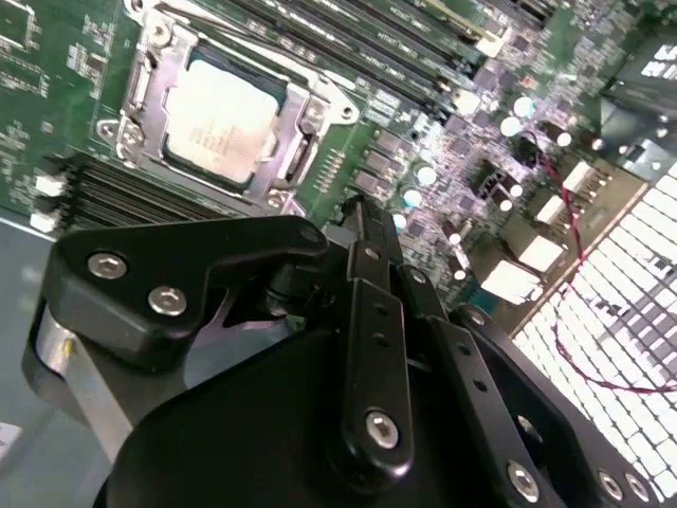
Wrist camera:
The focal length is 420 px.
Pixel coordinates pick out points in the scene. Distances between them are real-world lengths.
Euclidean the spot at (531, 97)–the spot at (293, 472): 7 inches
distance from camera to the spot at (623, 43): 7 inches
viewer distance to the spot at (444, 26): 7 inches
